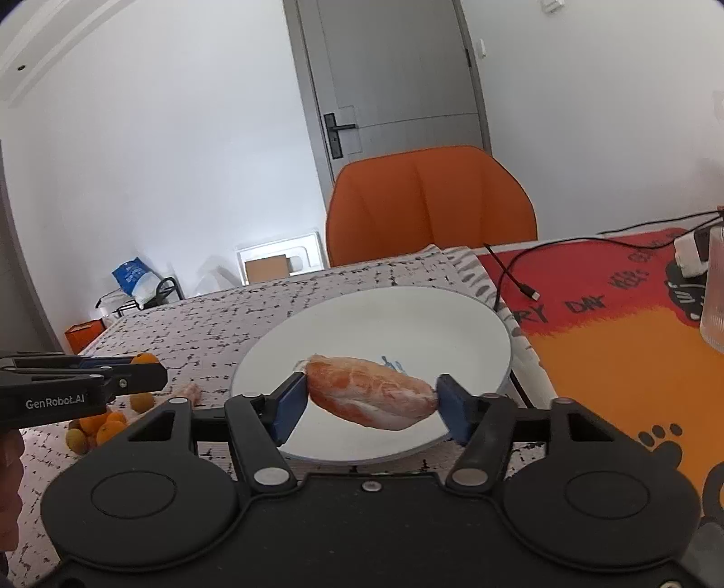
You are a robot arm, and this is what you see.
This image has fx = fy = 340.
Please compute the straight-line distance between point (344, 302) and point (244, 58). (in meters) roughly 1.70 meters
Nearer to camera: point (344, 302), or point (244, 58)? Point (344, 302), it seems.
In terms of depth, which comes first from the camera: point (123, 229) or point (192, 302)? That would be point (192, 302).
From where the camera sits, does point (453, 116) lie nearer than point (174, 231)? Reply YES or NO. YES
